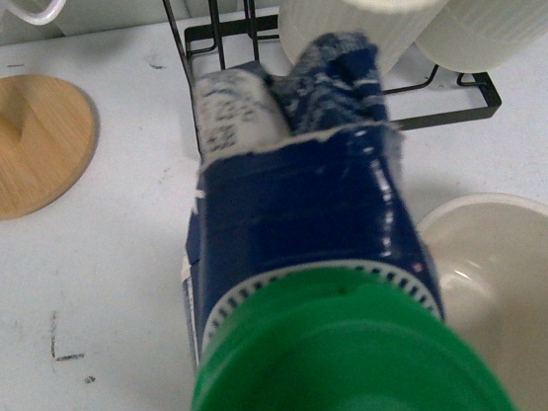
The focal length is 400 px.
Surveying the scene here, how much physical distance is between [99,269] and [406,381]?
0.24m

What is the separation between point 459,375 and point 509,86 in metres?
0.33

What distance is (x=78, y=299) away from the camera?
0.810 ft

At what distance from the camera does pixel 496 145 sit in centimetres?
30.1

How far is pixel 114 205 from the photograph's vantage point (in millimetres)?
279

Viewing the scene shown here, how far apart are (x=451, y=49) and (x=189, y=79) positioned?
0.19m

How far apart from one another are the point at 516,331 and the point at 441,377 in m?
0.20

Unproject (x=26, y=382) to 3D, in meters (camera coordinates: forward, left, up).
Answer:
(0.223, 0.146, -0.105)

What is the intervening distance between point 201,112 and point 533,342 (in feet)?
0.72

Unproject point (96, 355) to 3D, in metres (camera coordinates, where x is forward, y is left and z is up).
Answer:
(0.231, 0.107, -0.090)

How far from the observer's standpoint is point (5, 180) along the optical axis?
27.3 cm

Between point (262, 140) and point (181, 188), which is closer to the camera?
point (262, 140)

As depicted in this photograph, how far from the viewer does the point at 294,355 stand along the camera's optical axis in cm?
6.4

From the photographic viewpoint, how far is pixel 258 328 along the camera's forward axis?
6.5cm

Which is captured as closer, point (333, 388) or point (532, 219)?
point (333, 388)

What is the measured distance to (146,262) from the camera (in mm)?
259

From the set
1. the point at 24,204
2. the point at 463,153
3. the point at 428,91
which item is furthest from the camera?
the point at 428,91

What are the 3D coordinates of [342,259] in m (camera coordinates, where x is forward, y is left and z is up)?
(0.070, -0.012, -0.010)

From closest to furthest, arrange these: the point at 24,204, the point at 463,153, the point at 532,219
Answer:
the point at 532,219 → the point at 24,204 → the point at 463,153

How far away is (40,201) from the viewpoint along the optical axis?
26.8 cm

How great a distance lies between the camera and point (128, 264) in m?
0.26

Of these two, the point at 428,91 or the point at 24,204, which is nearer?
the point at 24,204

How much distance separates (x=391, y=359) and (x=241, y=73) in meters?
0.06
